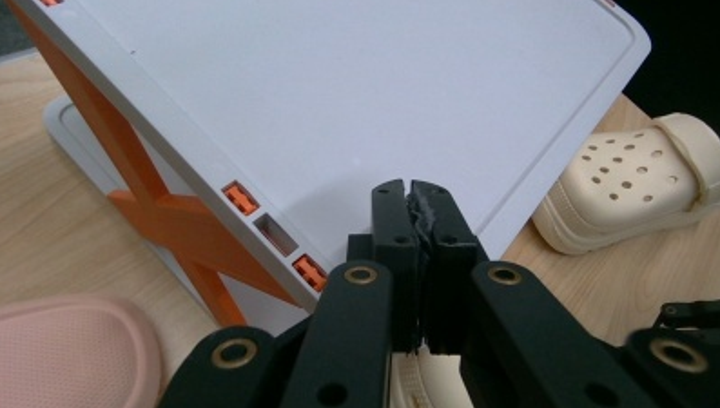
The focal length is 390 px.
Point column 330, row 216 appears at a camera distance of 109mm.
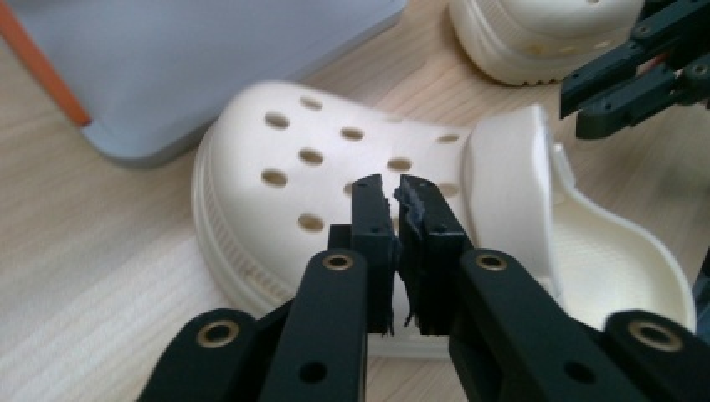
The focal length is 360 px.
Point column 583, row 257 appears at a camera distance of 163mm.
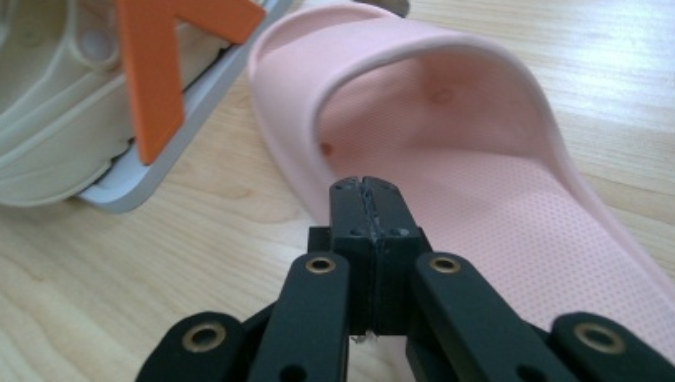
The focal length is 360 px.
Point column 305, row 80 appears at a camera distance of 122mm.
